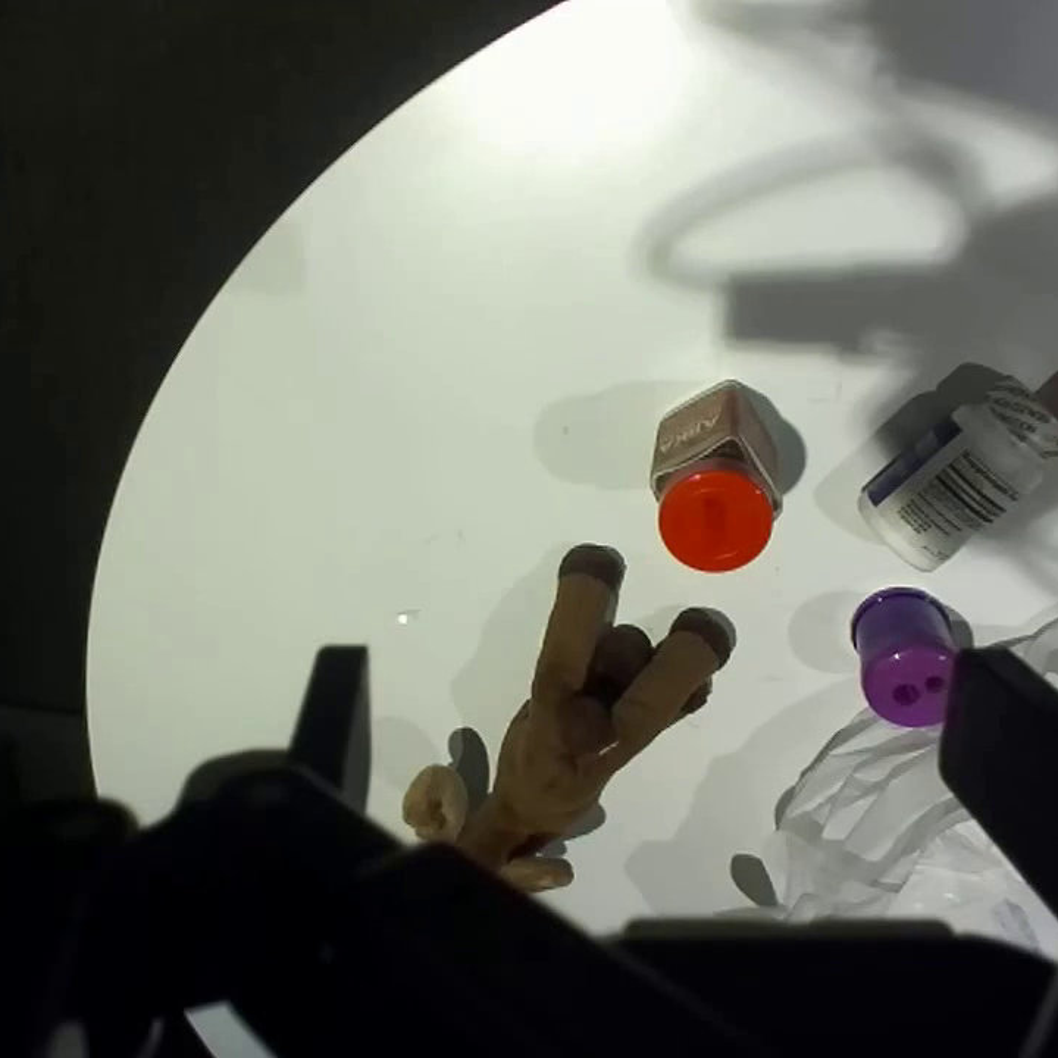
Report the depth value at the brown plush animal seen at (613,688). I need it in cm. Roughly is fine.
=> ~54 centimetres
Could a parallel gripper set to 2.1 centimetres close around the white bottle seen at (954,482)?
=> Nope
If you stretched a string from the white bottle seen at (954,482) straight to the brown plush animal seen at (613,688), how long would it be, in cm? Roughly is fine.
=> ~19 centimetres
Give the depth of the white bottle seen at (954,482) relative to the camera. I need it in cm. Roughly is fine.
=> ~46 centimetres
